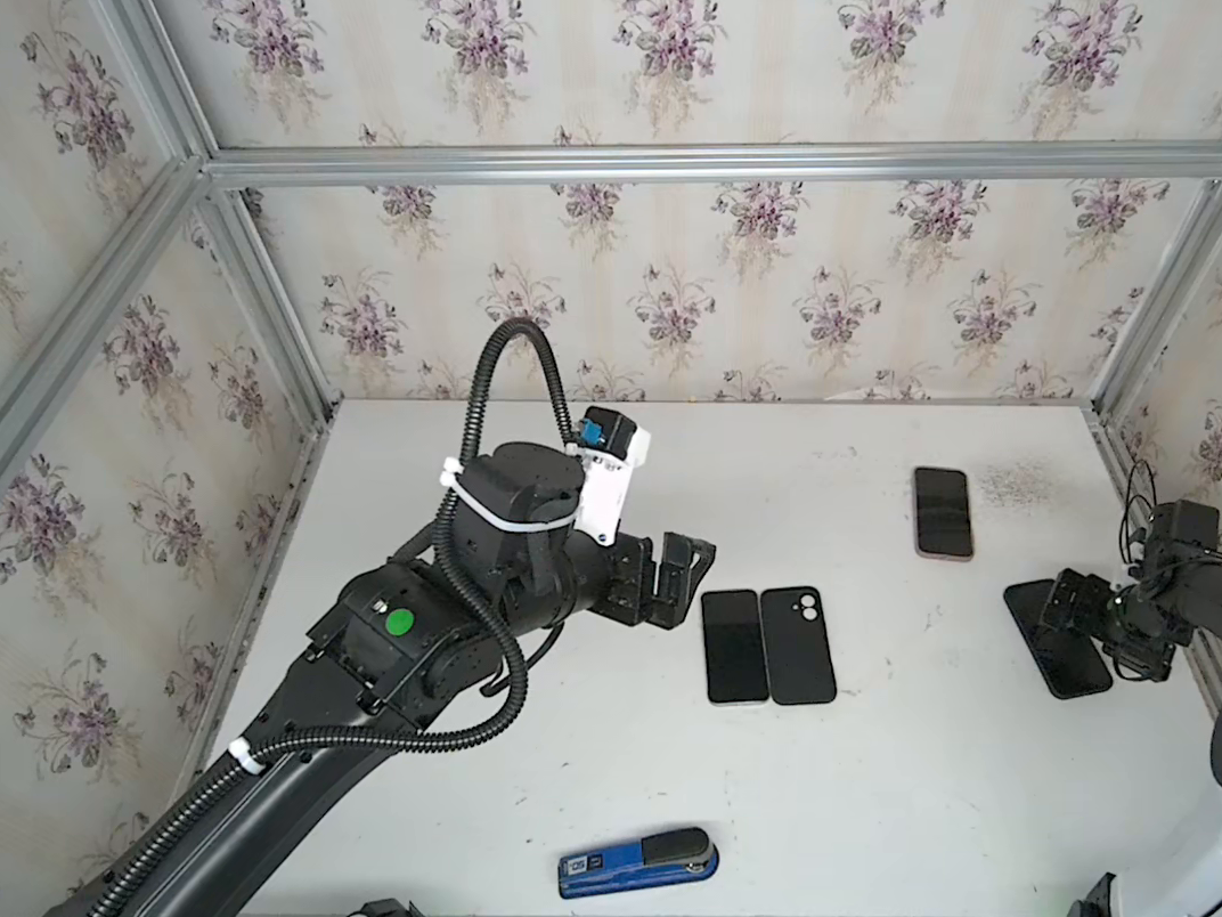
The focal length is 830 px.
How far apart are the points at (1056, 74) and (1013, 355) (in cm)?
41.0
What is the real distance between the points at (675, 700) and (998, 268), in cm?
72.4
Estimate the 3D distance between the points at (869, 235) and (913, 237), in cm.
6.1
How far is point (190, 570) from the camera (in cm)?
96.9
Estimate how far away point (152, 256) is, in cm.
84.3
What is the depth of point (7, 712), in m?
0.712
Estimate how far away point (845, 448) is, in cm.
119.9
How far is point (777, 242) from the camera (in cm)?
111.7
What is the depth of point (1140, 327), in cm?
118.1
